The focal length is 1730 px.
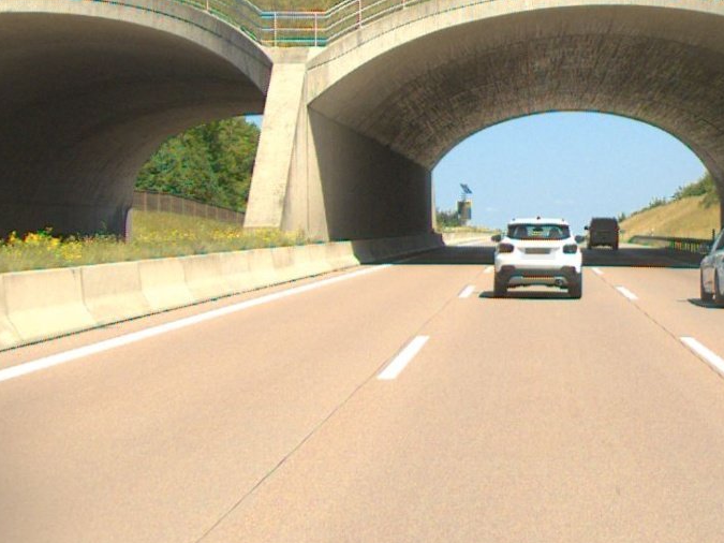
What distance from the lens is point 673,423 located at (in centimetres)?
1315

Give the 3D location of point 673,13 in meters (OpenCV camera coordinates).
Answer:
(10.63, -8.43, 58.56)

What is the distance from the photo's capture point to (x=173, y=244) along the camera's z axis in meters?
33.9

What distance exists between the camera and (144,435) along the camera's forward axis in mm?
12659

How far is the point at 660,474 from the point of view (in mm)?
10567

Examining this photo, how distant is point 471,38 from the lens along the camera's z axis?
6139cm

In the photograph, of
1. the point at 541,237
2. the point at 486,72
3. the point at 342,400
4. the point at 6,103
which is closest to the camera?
the point at 342,400

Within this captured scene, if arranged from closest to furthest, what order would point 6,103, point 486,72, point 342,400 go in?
point 342,400 < point 486,72 < point 6,103

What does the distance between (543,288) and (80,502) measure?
23482 mm

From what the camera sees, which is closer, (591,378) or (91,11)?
(591,378)

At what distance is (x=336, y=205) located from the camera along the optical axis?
6118cm

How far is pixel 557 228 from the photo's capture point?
32.1 m

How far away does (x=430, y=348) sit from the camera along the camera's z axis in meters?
21.0

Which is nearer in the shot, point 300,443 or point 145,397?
point 300,443

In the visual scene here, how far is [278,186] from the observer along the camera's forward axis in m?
49.4

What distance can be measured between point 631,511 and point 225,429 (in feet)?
14.7

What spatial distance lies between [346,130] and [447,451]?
176 ft

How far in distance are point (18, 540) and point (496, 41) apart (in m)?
57.3

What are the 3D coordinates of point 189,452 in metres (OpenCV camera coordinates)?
(-1.13, 1.14, 11.77)

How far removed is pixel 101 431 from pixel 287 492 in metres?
3.21

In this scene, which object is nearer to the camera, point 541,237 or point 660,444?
point 660,444

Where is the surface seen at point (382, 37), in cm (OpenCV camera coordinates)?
(67, -722, 5623)

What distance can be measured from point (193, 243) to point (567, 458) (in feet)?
78.5
